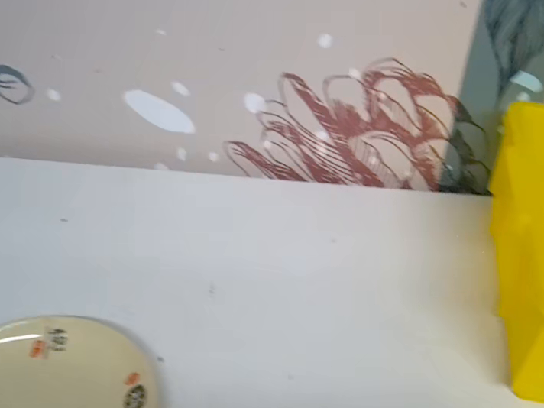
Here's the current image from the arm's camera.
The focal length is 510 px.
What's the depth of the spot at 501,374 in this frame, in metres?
0.34 m.

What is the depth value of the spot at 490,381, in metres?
0.34 m.

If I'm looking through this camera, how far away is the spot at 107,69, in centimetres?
50 cm.

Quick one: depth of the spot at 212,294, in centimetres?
40 cm.

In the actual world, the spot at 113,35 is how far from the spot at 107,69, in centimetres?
3 cm.

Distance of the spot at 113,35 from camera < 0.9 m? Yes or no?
Yes.

